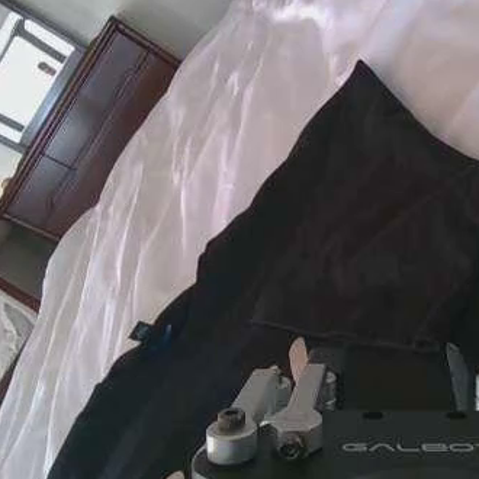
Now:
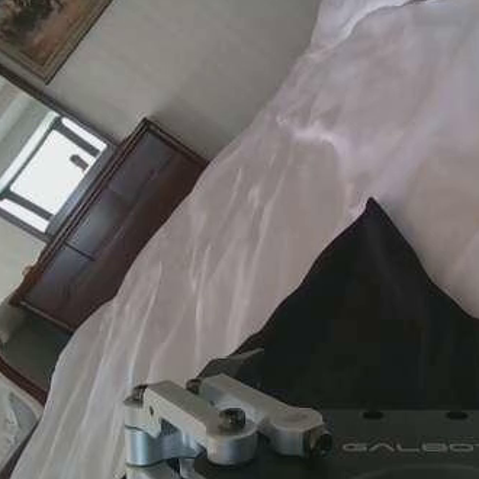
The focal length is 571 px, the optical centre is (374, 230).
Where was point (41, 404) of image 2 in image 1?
[35, 311]
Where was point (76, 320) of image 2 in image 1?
[61, 228]
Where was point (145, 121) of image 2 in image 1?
[113, 19]
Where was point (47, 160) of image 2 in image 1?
[12, 69]
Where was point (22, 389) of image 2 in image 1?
[16, 299]
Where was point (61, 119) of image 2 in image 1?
[23, 22]
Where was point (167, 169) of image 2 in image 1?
[141, 71]
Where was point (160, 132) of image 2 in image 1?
[129, 32]
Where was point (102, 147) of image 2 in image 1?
[69, 51]
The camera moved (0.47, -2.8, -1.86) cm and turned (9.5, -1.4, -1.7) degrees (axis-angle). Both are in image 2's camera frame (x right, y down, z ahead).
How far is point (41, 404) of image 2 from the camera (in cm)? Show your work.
In image 1: (35, 311)
Lens distortion: small
Without the rotation = (35, 311) rotated by (-9.5, 1.4, 1.7) degrees = (38, 399)
Disparity in y = 399 - 404 = -5 px, too small to triangulate
Depth by eye ≈ 264.2 cm
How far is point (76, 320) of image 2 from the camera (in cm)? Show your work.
In image 1: (61, 228)
Lens distortion: small
Without the rotation = (61, 228) rotated by (-9.5, 1.4, 1.7) degrees = (74, 314)
Disparity in y = 314 - 320 = -6 px, too small to triangulate
Depth by eye ≈ 287.5 cm
